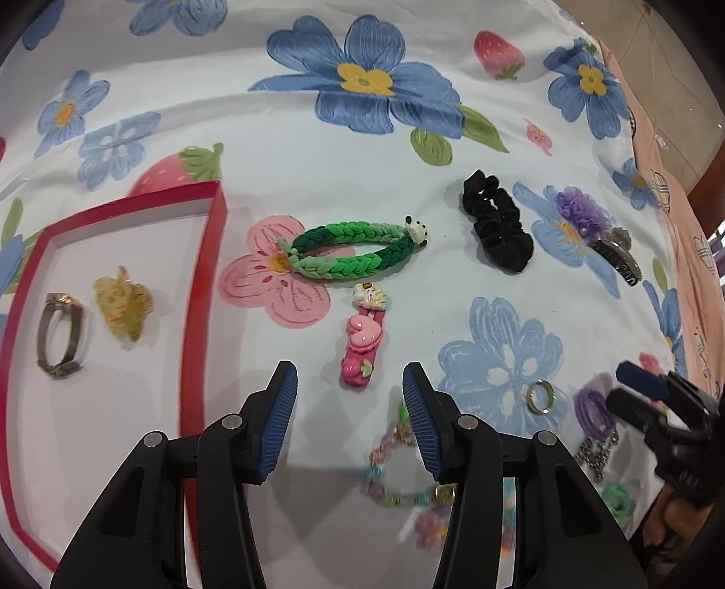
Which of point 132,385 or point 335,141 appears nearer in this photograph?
point 132,385

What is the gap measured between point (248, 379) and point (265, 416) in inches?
2.30

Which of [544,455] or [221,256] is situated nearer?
[544,455]

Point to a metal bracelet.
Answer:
(59, 335)

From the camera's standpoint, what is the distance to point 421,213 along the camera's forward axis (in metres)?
0.19

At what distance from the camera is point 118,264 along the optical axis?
155mm

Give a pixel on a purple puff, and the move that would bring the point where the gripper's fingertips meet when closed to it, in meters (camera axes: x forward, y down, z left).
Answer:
(582,213), offset (0.105, -0.136, -0.278)

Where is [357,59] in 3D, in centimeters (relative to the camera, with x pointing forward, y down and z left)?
(28.0, -33.0, -1.1)

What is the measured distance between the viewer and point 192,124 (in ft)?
0.68

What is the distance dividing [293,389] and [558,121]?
624mm

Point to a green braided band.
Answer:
(354,249)

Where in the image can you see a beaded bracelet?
[399,471]

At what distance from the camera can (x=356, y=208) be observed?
190 millimetres

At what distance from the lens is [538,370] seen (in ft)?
0.51

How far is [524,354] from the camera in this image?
0.16m

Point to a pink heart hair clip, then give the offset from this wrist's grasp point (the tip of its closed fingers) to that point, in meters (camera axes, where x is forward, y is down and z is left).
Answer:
(363, 345), offset (0.010, -0.011, -0.007)

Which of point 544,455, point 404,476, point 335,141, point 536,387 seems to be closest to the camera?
point 544,455

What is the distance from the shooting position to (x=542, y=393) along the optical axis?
0.485 ft

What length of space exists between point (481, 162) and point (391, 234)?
0.587 feet

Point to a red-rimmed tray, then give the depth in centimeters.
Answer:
[206,290], 14.3 centimeters

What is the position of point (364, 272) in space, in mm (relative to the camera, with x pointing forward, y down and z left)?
(162, -15, -8)

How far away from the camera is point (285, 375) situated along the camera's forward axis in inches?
4.10

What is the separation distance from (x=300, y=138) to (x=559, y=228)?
277 mm
